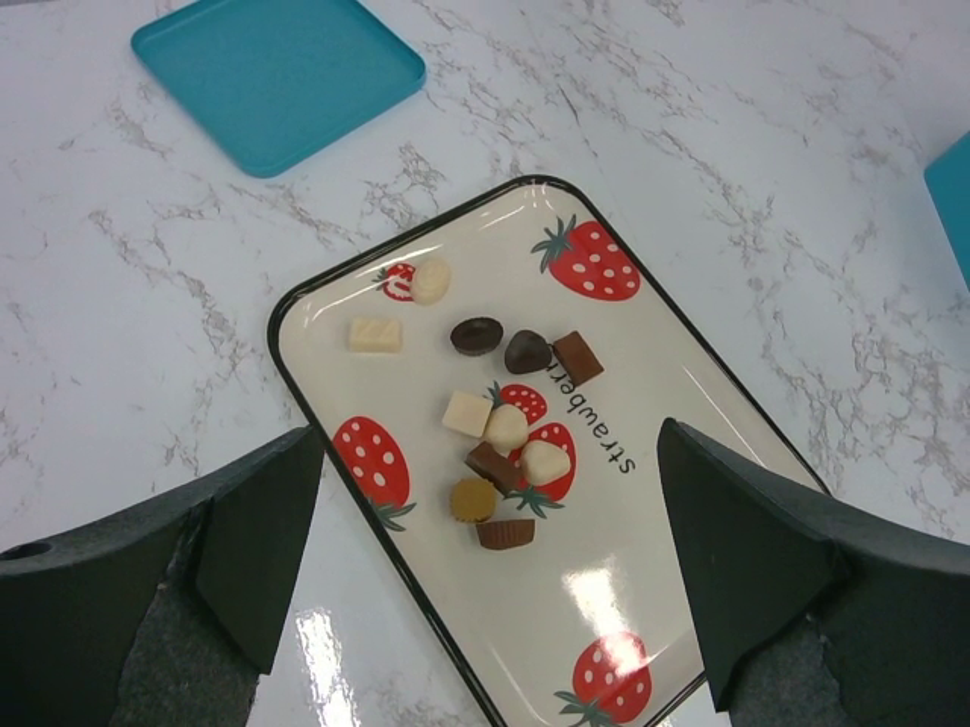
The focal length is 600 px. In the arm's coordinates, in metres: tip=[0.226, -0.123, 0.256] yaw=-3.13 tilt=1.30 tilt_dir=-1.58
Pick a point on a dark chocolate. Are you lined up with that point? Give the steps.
Dark chocolate: at (476, 336)
Where the gripper would land, going straight down: (451, 551)
Gap right in the picture ≈ 0.013 m
Gap up in the picture ≈ 0.139 m
Picture right, in the arm's axes = (cos(yaw), sin(yaw)) = (cos(-3.13), sin(-3.13)) = (-1.000, -0.012)
Picture up, in the arm's axes = (-sin(yaw), cos(yaw)) = (0.012, -1.000)
Move = gap right * picture right + gap up * picture up = 0.013 * (-1.000, -0.012) + 0.139 * (0.012, -1.000) = (-0.011, -0.139) m
Goal = tip + move = (0.226, -0.123) + (-0.011, -0.139) = (0.215, -0.262) m
Length of the move = sqrt((-0.011)^2 + (-0.139)^2) = 0.139 m
Lined up (within 0.02 m)? 0.139 >= 0.02, so no
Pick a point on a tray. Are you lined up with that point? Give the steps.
Tray: at (561, 624)
Where the gripper would land, going straight down: (451, 551)
Gap right in the picture ≈ 0.069 m
Gap up in the picture ≈ -0.042 m
Picture right, in the arm's axes = (cos(yaw), sin(yaw)) = (cos(-3.13), sin(-3.13)) = (-1.000, -0.012)
Picture up, in the arm's axes = (-sin(yaw), cos(yaw)) = (0.012, -1.000)
Move = gap right * picture right + gap up * picture up = 0.069 * (-1.000, -0.012) + (-0.042) * (0.012, -1.000) = (-0.070, 0.041) m
Goal = tip + move = (0.226, -0.123) + (-0.070, 0.041) = (0.156, -0.082) m
Length of the move = sqrt((-0.070)^2 + 0.041^2) = 0.081 m
Lined up (within 0.02 m)? 0.081 >= 0.02, so no
